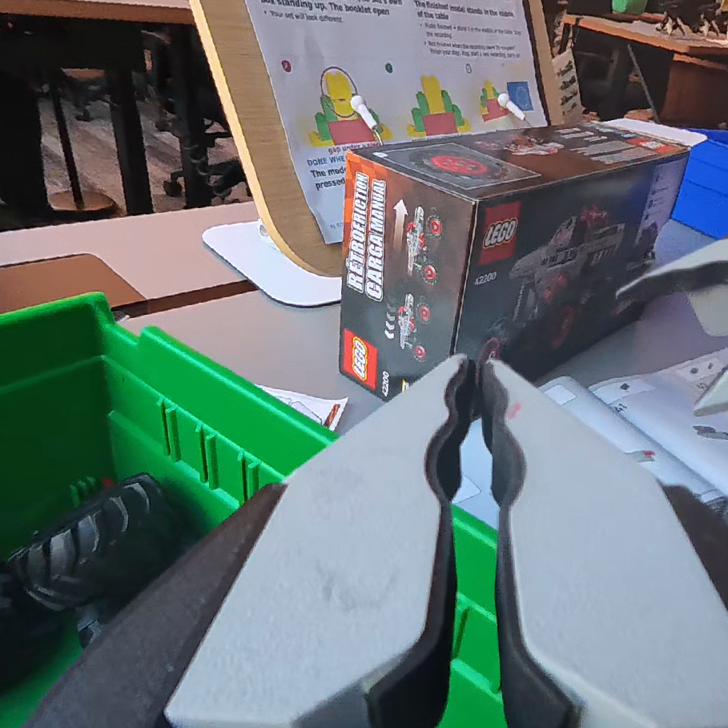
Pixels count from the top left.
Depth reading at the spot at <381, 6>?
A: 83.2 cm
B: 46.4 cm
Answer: B
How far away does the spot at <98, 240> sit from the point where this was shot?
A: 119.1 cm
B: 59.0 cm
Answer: B
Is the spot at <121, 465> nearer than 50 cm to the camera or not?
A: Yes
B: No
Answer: A
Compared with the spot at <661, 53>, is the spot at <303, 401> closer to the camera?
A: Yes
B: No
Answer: A
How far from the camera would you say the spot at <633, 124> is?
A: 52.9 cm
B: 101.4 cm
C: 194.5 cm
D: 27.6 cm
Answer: A
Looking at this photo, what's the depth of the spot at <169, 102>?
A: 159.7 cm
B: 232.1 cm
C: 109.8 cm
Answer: B
